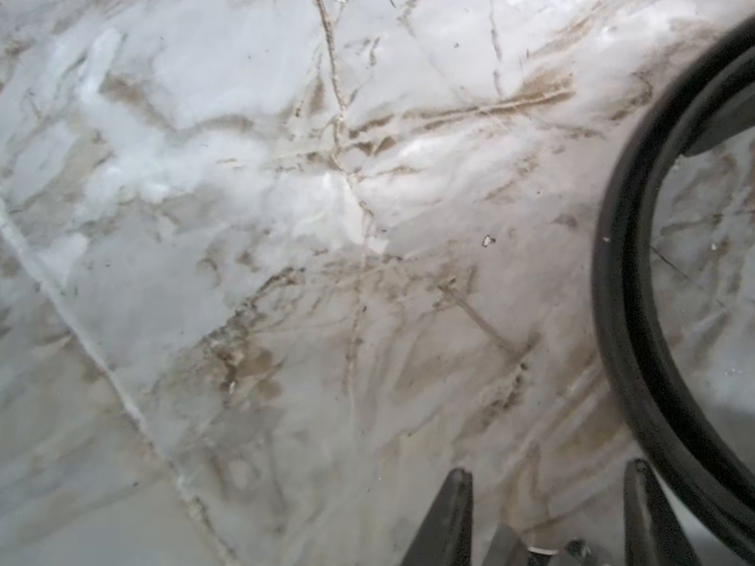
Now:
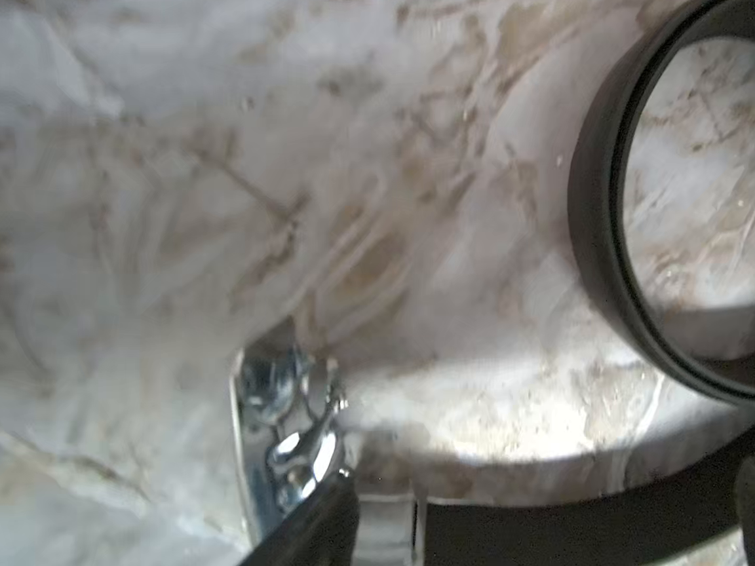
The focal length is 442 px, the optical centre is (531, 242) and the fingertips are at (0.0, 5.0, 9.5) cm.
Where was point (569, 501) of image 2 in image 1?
out of view
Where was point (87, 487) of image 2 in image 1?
out of view
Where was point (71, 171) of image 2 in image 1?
[339, 305]
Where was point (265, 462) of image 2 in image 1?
out of view
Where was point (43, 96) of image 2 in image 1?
[331, 239]
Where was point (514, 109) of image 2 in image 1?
out of view
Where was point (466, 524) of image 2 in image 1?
out of view
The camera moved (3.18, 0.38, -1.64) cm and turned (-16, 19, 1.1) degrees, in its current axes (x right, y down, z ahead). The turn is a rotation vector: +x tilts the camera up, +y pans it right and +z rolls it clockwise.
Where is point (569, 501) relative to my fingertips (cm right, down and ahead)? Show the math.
In image 1: out of view, so can't triangulate
Depth ~ 16.7 cm
Right of the camera ~ 1.5 cm
Down from the camera ~ 9.2 cm
From the fingertips = (right, down, depth) - fingertips = (1.5, 9.2, 16.7) - (0.0, 5.0, 9.5) = (1.5, 4.2, 7.2) cm
Between the fingers? no
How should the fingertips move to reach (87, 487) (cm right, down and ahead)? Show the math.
In image 1: out of view, so can't triangulate
Depth ~ 13.6 cm
Right of the camera ~ -13.7 cm
Down from the camera ~ 7.0 cm
From the fingertips = (right, down, depth) - fingertips = (-13.7, 7.0, 13.6) - (0.0, 5.0, 9.5) = (-13.7, 2.0, 4.1) cm
Between the fingers? no
